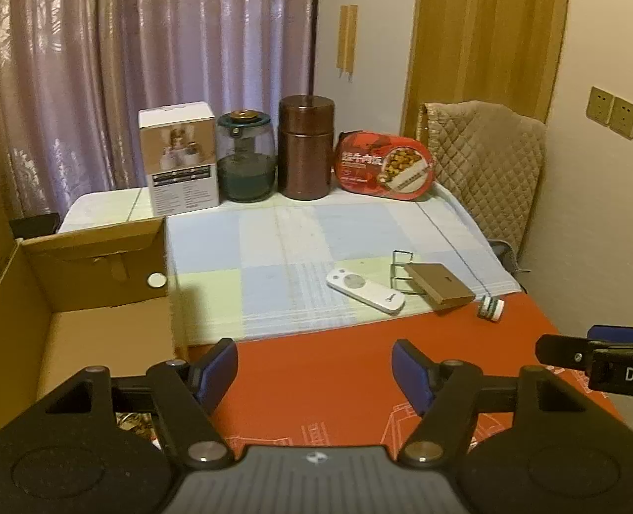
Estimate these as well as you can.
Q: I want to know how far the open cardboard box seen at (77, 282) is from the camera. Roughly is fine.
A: Depth: 424 millimetres.
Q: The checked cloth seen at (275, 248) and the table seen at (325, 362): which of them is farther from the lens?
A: Looks like the checked cloth.
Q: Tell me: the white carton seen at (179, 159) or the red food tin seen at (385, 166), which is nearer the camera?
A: the white carton
